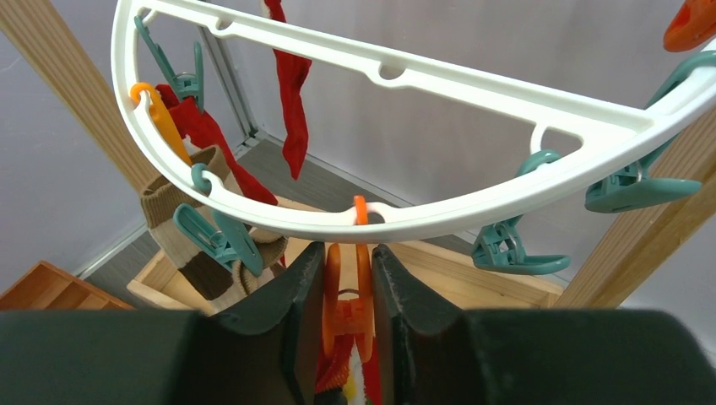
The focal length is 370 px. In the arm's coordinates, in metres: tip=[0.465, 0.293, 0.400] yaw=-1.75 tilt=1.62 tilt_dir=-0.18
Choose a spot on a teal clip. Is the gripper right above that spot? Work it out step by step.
Teal clip: pixel (627, 191)
Where the gripper would land: (346, 251)
Gap right in the image: about 0.092 m
Gap up in the image: about -0.008 m, ignoring height (the point only appears above the landing spot because of the viewpoint)
Image right, in the arm's axes = (cos(yaw), sin(yaw)) = (cos(-1.75), sin(-1.75)) = (-0.178, -0.984)
Image up, in the arm's axes = (-sin(yaw), cos(yaw)) = (0.984, -0.178)
Move = gap right * image right + gap up * image up = 0.092 * (-0.178, -0.984) + (-0.008) * (0.984, -0.178) = (-0.024, -0.089) m
New position = tip + move = (0.465, 0.293) + (-0.024, -0.089) = (0.441, 0.204) m
Distance to move = sqrt((-0.024)^2 + (-0.089)^2) = 0.092 m
Lined up (within 0.02 m)? 0.092 >= 0.02, so no
